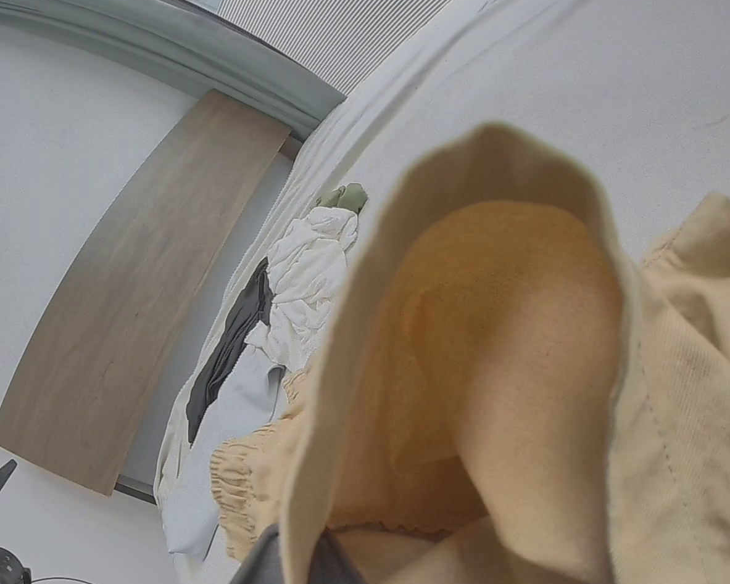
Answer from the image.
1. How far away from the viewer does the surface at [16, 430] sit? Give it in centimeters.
About 46.8 centimeters from the camera.
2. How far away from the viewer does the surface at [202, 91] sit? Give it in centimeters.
About 117.9 centimeters from the camera.
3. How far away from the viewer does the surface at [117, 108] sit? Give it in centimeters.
About 97.1 centimeters from the camera.
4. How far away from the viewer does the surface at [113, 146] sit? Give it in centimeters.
About 92.4 centimeters from the camera.
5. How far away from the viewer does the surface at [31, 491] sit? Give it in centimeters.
About 44.8 centimeters from the camera.
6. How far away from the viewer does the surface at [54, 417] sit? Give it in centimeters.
About 54.5 centimeters from the camera.
